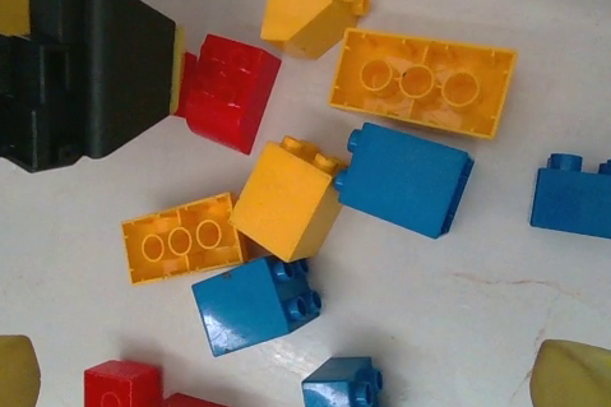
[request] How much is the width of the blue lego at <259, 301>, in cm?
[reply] 3 centimetres
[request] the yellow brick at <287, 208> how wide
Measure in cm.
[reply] 4 centimetres
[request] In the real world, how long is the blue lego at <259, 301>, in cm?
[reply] 5 centimetres
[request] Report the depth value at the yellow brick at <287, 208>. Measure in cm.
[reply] 20 centimetres
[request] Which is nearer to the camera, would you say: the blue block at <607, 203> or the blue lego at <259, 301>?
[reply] the blue block
